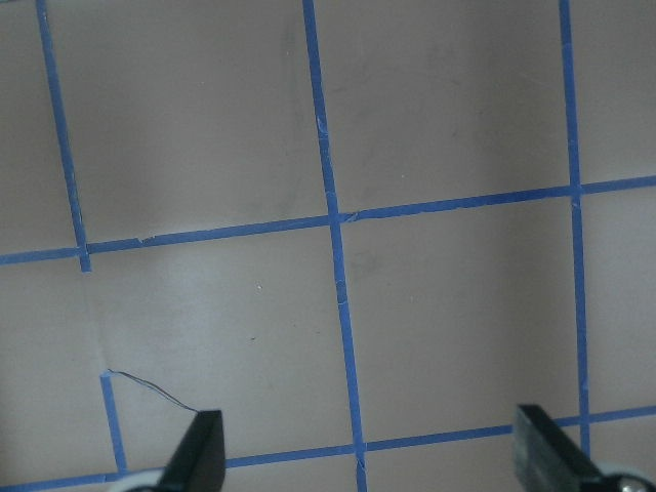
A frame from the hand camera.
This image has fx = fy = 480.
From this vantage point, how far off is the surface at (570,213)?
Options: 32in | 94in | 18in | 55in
18in
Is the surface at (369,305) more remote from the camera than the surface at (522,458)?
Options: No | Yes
Yes
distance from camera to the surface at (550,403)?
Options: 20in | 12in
20in
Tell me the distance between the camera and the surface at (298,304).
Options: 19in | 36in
19in
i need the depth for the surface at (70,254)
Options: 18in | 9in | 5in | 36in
18in
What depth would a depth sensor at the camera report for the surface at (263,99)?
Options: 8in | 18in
18in
